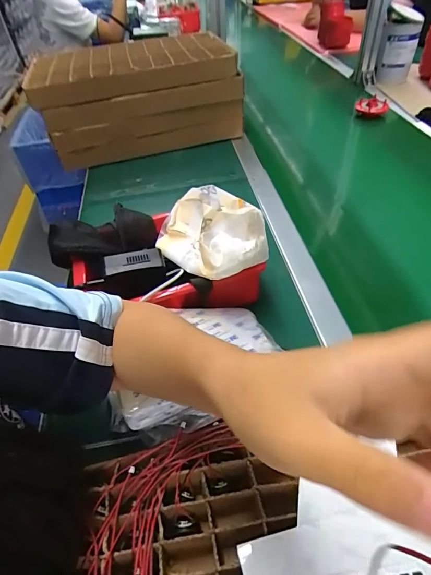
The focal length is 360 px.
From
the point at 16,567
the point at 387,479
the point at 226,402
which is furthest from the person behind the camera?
the point at 16,567

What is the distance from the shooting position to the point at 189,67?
2.514ft

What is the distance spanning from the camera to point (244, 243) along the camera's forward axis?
438 mm

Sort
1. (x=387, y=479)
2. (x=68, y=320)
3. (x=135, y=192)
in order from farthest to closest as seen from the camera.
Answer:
1. (x=135, y=192)
2. (x=68, y=320)
3. (x=387, y=479)

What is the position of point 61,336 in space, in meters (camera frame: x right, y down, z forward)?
(-0.117, 0.037, 0.276)

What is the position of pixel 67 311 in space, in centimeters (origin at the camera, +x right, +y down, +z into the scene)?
(-11.7, 1.9, 28.7)

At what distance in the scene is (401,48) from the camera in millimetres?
1109

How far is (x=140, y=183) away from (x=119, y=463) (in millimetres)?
588

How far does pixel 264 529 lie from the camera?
292 millimetres

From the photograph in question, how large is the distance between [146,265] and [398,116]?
83.7 cm

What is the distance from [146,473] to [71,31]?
1.893 metres

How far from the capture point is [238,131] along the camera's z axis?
34.06 inches

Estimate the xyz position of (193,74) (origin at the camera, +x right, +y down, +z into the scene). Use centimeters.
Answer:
(-4.6, -45.7, 77.9)

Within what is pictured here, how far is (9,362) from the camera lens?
0.254m

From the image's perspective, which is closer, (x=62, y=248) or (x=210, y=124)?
(x=62, y=248)

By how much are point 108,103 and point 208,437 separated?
0.729 meters

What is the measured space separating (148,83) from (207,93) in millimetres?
131

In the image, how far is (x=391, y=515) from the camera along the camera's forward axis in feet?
0.348

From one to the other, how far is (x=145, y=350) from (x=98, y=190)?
0.584 meters

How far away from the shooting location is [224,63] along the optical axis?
0.771 m

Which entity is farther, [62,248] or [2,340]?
[62,248]

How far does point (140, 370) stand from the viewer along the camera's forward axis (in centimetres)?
28.3

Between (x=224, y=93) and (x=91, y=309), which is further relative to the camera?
(x=224, y=93)
